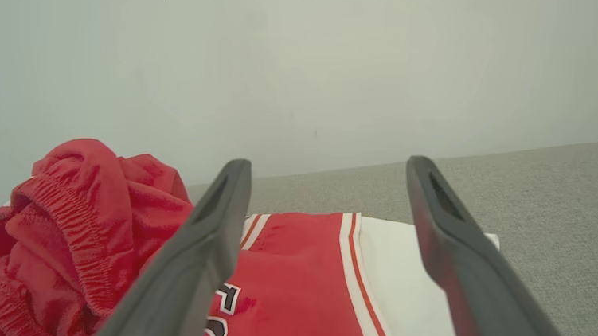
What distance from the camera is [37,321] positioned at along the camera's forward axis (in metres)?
0.24

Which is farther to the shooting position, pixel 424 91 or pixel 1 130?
pixel 1 130

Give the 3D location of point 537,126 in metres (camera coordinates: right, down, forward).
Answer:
(0.357, -0.062, 0.547)

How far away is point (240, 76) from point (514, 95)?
1.366 ft

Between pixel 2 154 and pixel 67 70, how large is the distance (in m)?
0.24

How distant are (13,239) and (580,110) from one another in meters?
0.66

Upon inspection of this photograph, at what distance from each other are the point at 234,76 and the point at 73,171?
1.262 feet

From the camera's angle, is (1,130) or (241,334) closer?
(241,334)

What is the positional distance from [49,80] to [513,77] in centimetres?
74.6

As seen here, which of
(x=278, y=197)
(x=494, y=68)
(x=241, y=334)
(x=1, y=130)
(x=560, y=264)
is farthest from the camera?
(x=1, y=130)

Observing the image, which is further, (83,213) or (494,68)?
(494,68)

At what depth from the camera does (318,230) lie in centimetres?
32.7

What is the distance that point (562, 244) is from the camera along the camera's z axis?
27.0 centimetres

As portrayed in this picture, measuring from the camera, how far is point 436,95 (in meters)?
0.56

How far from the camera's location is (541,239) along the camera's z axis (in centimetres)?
27.9

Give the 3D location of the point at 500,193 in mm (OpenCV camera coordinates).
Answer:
(190, 23, 349)

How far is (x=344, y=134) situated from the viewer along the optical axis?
0.62 m

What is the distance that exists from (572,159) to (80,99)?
29.03 inches

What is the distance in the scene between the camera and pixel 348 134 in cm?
61.9

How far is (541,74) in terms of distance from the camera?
1.701ft

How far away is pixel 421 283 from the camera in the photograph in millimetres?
260

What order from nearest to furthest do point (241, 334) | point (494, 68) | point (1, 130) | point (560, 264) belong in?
point (241, 334) → point (560, 264) → point (494, 68) → point (1, 130)

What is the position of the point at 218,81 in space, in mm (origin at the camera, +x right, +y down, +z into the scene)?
(-125, -138, 631)
